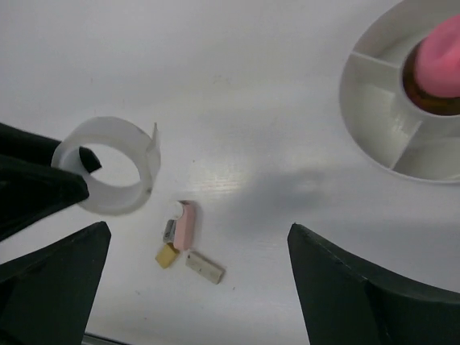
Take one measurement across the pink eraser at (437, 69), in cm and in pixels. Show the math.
True span ≈ 4.2 cm
Endpoints: (437, 27), (437, 96)
Apparent span = 96 − 27 = 69 px
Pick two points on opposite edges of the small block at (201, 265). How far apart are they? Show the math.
True span ≈ 5.7 cm
Endpoints: (187, 256), (221, 278)
Apparent span = √((221 − 187)² + (278 − 256)²) = 40 px
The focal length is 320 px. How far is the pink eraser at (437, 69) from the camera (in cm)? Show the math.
Distance = focal length × true span / apparent span = 320 × 4.2 / 69 = 19.5 cm
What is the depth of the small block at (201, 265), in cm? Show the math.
Distance = focal length × true span / apparent span = 320 × 5.7 / 40 = 45.6 cm
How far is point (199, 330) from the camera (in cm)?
43.8
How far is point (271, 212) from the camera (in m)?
0.391
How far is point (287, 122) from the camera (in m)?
0.382
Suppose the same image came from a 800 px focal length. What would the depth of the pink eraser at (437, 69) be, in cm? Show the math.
Distance = focal length × true span / apparent span = 800 × 4.2 / 69 = 48.7 cm
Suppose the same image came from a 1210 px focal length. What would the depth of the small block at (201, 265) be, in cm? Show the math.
Distance = focal length × true span / apparent span = 1210 × 5.7 / 40 = 172.4 cm
